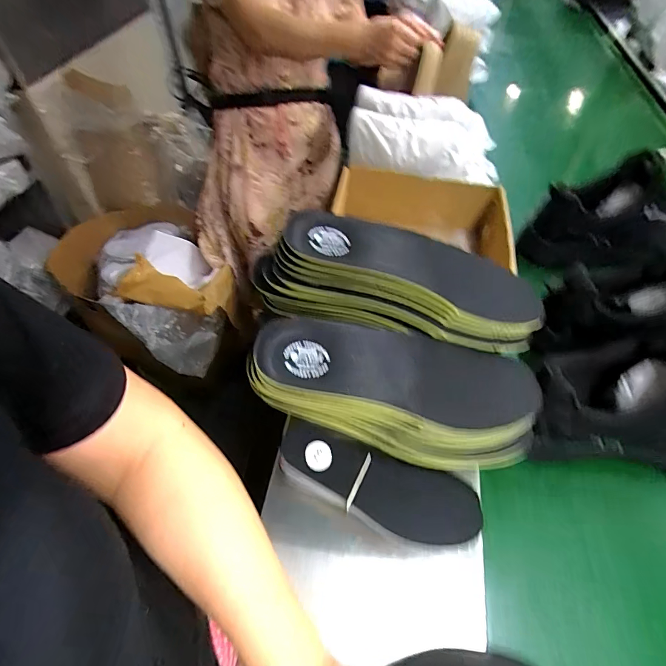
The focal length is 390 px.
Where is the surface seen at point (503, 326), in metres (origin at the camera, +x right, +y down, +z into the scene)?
(0.187, -0.008, 0.424)

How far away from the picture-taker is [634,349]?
435 mm

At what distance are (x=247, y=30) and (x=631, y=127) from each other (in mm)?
1232

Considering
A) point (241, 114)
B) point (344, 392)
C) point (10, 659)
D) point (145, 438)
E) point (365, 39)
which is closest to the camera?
point (10, 659)

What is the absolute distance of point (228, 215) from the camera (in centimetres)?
105.4

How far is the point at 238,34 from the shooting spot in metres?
0.827

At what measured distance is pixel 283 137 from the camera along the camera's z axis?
1001mm

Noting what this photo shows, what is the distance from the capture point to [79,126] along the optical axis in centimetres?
102.3

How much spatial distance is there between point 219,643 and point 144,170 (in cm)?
115.7

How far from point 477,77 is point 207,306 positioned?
0.910 metres

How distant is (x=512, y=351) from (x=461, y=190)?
1.157 feet

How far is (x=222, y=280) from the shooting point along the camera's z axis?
39.59 inches

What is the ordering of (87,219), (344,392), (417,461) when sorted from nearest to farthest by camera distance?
(344,392) → (417,461) → (87,219)

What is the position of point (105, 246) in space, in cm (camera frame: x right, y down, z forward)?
(-66.1, -25.1, 112.5)

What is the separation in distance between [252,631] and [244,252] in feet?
3.255

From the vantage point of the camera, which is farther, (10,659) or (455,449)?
(455,449)

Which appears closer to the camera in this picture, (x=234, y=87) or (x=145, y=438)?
(x=145, y=438)

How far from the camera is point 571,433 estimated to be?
0.442 metres

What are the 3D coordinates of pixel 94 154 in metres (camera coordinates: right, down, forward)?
(-0.654, -0.489, 1.063)

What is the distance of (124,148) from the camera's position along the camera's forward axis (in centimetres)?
106.4

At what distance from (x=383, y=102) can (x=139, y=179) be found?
2.540 ft

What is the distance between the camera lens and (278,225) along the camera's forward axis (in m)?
1.002
